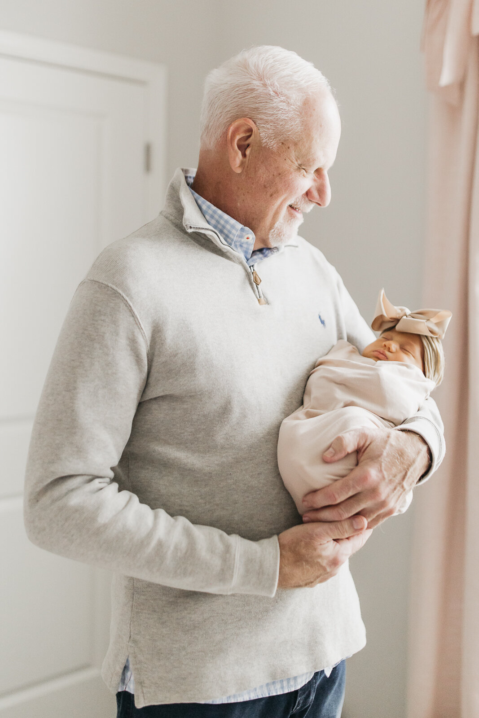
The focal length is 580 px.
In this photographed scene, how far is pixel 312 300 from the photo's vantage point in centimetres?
120

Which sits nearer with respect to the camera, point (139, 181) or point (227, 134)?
point (227, 134)

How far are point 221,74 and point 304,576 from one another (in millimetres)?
916

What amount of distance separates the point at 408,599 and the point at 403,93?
1566mm

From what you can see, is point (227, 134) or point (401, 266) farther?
point (401, 266)

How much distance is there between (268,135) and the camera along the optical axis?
1038 mm

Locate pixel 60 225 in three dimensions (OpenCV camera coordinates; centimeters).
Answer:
(-66, -49, 213)

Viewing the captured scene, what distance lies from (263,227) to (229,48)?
1748mm

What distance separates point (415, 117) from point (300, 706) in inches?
62.4

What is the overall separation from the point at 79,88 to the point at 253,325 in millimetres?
1554

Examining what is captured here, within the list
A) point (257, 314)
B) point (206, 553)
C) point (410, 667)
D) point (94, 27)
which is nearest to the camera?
point (206, 553)

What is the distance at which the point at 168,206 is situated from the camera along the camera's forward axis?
1.08 metres

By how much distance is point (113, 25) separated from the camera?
7.14ft

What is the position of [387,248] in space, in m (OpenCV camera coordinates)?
(0.48, -0.36, 1.86)

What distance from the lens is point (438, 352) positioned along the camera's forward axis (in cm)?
114

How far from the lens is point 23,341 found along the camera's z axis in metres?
2.08

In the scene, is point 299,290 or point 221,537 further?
point 299,290

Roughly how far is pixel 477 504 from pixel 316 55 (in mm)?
1605

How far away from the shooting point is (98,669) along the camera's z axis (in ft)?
7.46

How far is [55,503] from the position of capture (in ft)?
2.77

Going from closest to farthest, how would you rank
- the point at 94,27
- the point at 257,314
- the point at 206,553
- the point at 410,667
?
the point at 206,553 → the point at 257,314 → the point at 410,667 → the point at 94,27

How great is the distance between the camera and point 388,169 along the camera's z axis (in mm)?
1837

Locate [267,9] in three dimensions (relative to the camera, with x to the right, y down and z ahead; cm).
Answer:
(11, -138, 228)
